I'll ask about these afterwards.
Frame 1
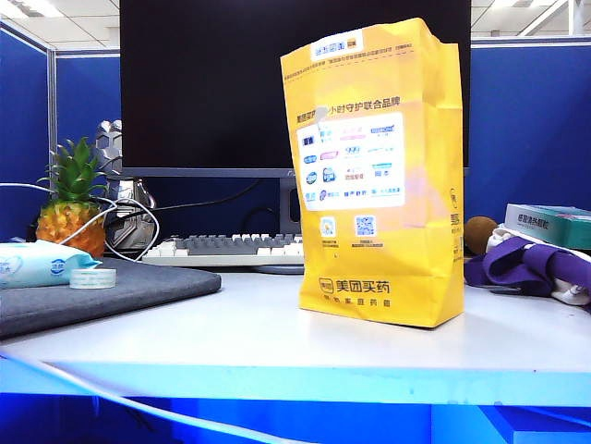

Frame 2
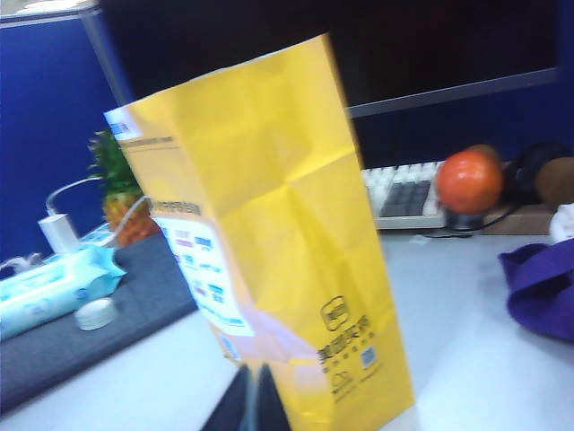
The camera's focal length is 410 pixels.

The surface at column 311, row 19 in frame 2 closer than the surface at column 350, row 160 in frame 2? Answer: Nope.
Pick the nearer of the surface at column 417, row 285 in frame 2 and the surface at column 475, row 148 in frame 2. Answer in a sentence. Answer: For the surface at column 417, row 285 in frame 2 versus the surface at column 475, row 148 in frame 2, closer to the camera is the surface at column 417, row 285 in frame 2.
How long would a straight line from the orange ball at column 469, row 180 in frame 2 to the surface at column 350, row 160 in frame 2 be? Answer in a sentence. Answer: Measured in 3D, the distance from the orange ball at column 469, row 180 in frame 2 to the surface at column 350, row 160 in frame 2 is 28.3 centimeters.
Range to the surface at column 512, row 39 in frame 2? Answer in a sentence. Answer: From where the picture was taken, the surface at column 512, row 39 in frame 2 is about 44.2 centimeters away.
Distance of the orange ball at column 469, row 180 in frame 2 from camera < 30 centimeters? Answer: Nope.
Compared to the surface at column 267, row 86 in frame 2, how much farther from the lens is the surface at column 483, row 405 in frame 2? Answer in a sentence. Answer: The depth of the surface at column 483, row 405 in frame 2 exceeds that of the surface at column 267, row 86 in frame 2 by 8.4 centimeters.
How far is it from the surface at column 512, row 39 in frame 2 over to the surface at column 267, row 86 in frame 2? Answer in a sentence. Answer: In the real scene, the surface at column 512, row 39 in frame 2 and the surface at column 267, row 86 in frame 2 are separated by 35.3 centimeters, point to point.
